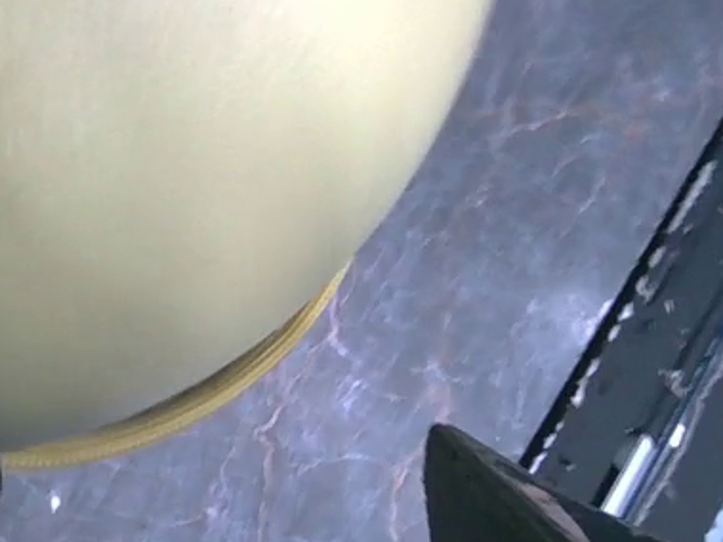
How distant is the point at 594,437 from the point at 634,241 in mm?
95

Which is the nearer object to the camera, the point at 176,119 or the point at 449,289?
the point at 176,119

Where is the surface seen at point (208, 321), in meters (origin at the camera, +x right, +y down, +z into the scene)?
(-0.021, 0.007, 0.112)

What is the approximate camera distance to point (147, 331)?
106 millimetres

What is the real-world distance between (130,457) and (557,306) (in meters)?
0.207

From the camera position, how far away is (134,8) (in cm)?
8.7

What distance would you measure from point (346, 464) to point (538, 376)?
4.14 inches

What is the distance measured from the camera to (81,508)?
26.7 centimetres

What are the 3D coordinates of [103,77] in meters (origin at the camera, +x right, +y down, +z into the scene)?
(-0.028, -0.021, 0.088)

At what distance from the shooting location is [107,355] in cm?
10.6

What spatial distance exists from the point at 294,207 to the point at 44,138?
3.5cm

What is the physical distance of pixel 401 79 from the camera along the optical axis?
113mm

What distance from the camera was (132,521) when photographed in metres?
0.277

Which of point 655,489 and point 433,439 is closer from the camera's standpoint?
point 433,439

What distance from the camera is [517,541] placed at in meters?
0.105

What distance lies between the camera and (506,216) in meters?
0.377

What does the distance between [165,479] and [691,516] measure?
274mm

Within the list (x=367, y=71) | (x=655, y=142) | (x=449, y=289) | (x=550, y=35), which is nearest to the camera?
(x=367, y=71)

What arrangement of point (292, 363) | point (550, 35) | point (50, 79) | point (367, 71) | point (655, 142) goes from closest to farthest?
point (50, 79), point (367, 71), point (292, 363), point (550, 35), point (655, 142)

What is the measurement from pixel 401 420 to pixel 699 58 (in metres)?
0.246

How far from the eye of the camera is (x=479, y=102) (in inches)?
14.65

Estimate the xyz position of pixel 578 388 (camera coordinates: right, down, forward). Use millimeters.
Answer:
(97, 54, 395)
